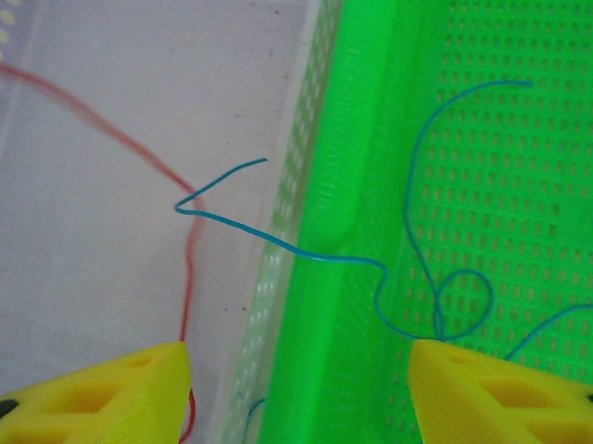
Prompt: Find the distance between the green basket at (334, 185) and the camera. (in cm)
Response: 12

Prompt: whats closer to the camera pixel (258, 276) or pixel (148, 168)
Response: pixel (258, 276)

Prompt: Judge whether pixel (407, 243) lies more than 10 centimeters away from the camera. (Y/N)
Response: Y

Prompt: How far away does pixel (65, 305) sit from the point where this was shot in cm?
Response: 24

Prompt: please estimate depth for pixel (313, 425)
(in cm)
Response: 12

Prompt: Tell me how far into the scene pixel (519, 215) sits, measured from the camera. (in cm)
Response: 20

